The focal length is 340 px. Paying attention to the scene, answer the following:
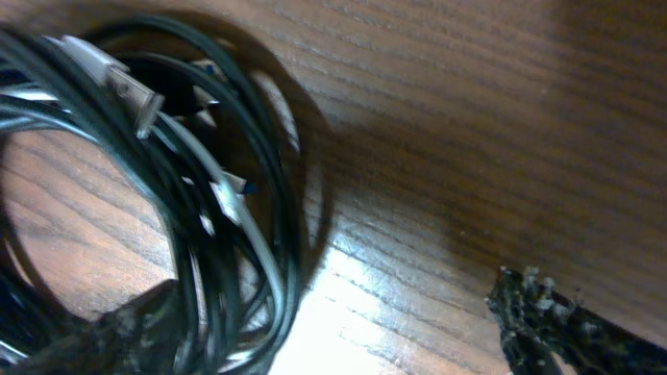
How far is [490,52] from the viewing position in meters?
0.086

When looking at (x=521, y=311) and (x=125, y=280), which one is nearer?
(x=521, y=311)

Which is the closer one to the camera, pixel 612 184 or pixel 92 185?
pixel 612 184

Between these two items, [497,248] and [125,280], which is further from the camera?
[125,280]

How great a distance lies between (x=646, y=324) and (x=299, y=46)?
0.124 metres

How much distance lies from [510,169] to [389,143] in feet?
0.109

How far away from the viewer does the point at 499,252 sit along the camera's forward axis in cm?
9.7

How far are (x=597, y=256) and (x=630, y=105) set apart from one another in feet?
0.132

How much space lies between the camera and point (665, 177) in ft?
0.277

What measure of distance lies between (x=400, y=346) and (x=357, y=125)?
0.073 m

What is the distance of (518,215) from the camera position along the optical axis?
94 mm

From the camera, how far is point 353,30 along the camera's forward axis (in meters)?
0.092

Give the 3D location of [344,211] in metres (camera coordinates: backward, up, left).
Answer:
(-0.104, -0.008, -0.004)

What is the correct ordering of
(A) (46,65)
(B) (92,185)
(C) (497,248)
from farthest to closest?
(B) (92,185)
(C) (497,248)
(A) (46,65)

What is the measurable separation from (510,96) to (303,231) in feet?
0.231

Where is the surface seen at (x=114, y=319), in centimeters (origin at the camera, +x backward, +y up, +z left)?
(-7.2, -2.9, 4.7)

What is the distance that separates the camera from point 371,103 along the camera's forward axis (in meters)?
0.095

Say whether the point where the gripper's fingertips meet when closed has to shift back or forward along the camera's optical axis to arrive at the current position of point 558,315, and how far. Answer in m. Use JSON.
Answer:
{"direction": "back", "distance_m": 0.017}

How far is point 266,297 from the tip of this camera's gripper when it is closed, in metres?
0.023

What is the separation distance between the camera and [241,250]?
0.099 metres

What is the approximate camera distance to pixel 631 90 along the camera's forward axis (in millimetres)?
82

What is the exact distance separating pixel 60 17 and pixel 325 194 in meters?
0.104

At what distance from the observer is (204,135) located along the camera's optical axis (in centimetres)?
10.6

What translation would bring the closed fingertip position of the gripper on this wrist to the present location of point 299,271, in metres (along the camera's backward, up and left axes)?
(-0.008, 0.009, 0.009)

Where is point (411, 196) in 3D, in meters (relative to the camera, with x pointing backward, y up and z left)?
(-0.099, -0.003, -0.024)

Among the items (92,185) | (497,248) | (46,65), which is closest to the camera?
(46,65)

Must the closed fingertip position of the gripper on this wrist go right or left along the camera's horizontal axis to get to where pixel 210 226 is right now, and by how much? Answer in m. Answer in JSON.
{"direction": "left", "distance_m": 0.033}
